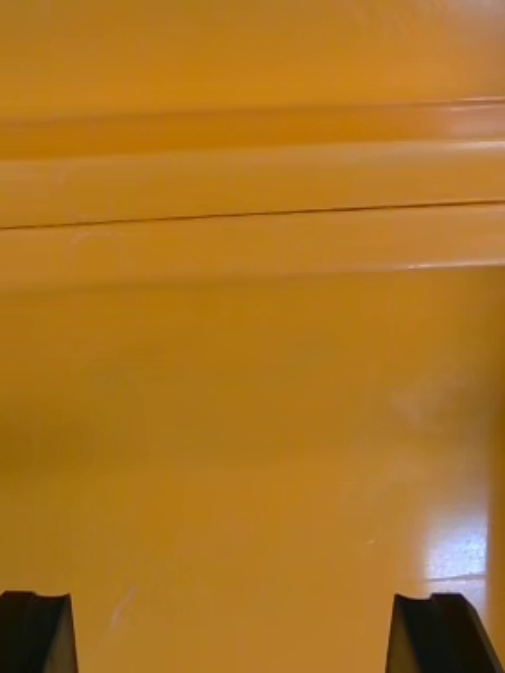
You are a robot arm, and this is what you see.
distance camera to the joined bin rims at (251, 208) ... 157 mm
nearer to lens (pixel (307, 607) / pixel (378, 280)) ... Pixel (378, 280)
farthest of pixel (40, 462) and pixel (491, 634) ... Pixel (491, 634)
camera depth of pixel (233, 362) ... 239 mm
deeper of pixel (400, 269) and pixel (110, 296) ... Pixel (110, 296)
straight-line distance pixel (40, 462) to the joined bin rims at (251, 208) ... 136 mm
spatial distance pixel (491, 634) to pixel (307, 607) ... 75 mm
